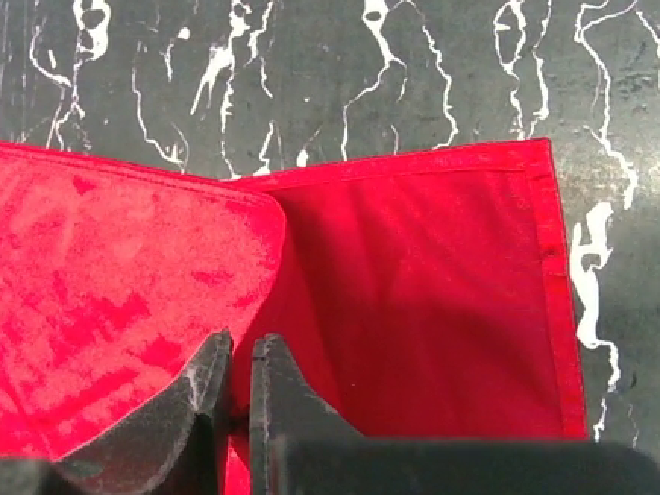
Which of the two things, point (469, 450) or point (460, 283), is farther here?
point (460, 283)

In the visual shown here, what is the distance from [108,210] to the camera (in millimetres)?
338

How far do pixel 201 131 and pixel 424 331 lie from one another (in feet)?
0.465

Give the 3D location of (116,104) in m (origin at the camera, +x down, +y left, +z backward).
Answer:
(-0.074, 0.111, -0.336)

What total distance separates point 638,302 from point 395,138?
11.0 centimetres

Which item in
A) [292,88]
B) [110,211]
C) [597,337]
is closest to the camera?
[597,337]

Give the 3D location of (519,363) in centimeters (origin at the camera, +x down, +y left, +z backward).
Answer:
(4.4, -7.1, -25.5)

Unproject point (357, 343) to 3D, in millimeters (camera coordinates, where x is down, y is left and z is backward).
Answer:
(41, -11, -282)

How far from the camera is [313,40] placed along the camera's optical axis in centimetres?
28.9

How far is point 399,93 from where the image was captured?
27.4 cm

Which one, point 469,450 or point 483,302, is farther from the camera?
point 483,302

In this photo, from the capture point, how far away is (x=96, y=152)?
0.343 meters

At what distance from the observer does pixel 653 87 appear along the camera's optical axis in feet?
0.776

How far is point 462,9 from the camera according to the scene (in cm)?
26.3

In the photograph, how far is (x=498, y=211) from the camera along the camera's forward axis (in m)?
0.257

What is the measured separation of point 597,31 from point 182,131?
0.603 feet

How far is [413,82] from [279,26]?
69mm

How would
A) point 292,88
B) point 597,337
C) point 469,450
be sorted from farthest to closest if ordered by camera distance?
1. point 292,88
2. point 597,337
3. point 469,450

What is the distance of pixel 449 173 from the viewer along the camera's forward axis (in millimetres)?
264

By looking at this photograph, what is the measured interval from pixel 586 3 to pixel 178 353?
0.755 ft

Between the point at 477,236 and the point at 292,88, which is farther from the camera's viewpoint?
the point at 292,88

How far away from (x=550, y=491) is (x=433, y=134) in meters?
0.244

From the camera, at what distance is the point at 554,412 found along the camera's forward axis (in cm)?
25.0
